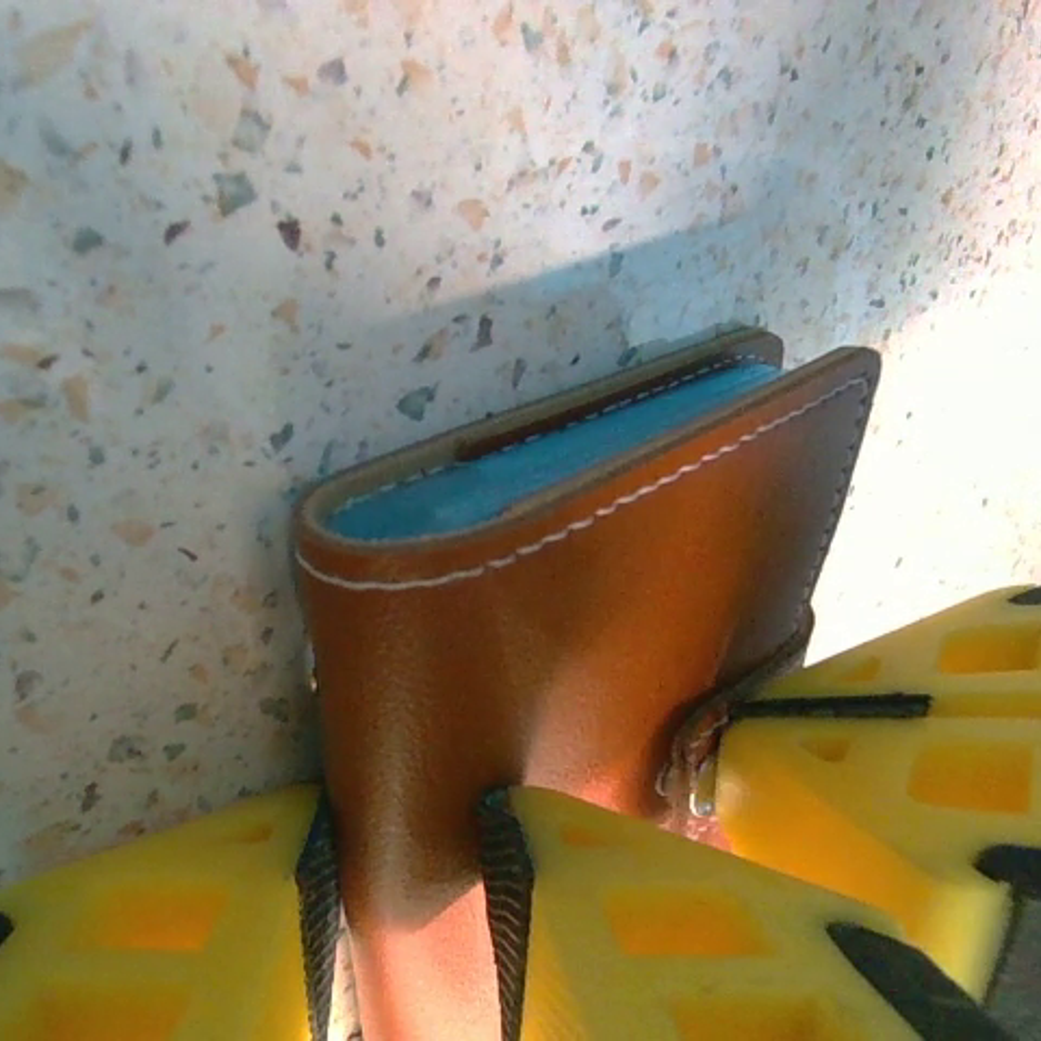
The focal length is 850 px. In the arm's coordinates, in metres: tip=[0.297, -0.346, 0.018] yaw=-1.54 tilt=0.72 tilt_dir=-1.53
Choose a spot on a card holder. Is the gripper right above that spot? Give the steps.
Card holder: pixel (577, 588)
Spot straight below the gripper: (414, 829)
Offset right in the picture ≈ 0.011 m
Offset up in the picture ≈ 0.031 m
Picture right, in the arm's axes = (cos(yaw), sin(yaw)) = (cos(-1.54), sin(-1.54)) = (0.031, -1.000)
Picture up, in the arm's axes = (-sin(yaw), cos(yaw)) = (1.000, 0.031)
Move = offset right · picture right + offset up · picture up = 0.011 · (0.031, -1.000) + 0.031 · (1.000, 0.031) = (0.031, -0.010) m
New position = tip + move = (0.297, -0.346) + (0.031, -0.010) = (0.328, -0.356) m
Distance to move = √(0.031² + (-0.010)²) = 0.033 m
Lined up (within 0.02 m)? 0.033 ≥ 0.02, so no
